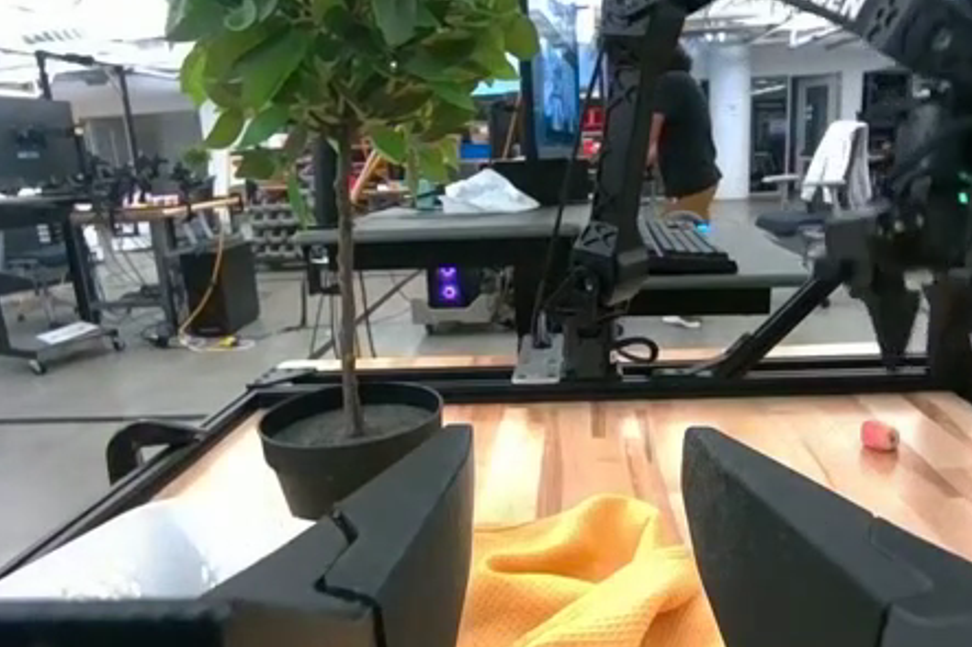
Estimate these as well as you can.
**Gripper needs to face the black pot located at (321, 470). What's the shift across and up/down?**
left 13.5 cm and down 18.3 cm

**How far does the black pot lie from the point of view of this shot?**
45.4 cm

